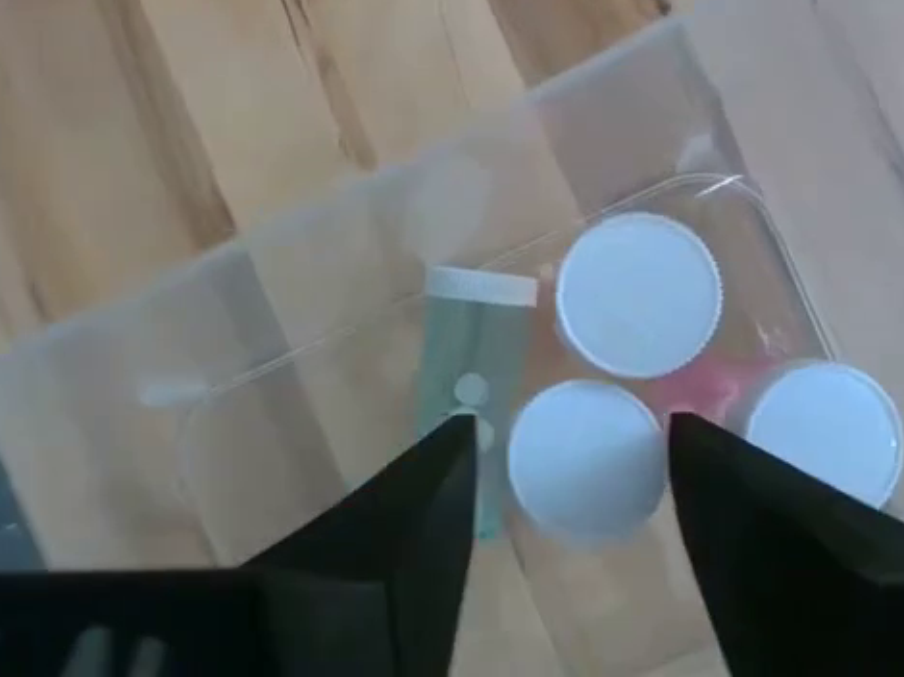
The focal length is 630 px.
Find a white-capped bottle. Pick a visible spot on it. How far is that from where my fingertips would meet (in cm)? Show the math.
Where the fingertips would meet: at (583, 438), depth ≈ 10.9 cm
White-capped bottle: at (581, 462), depth ≈ 9.9 cm
Forward = object depth − fingertip depth = 9.9 − 10.9 = -1.0 cm
Right of the fingertips ≈ -0.1 cm
Down from the fingertips ≈ 0.2 cm
Total distance = √(forward² + right² + down²) = √((-1.0)² + (-0.1)² + 0.2²) = 1.0 cm
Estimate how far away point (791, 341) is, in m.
0.158
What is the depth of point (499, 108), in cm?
16.3
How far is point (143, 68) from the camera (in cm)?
17.2
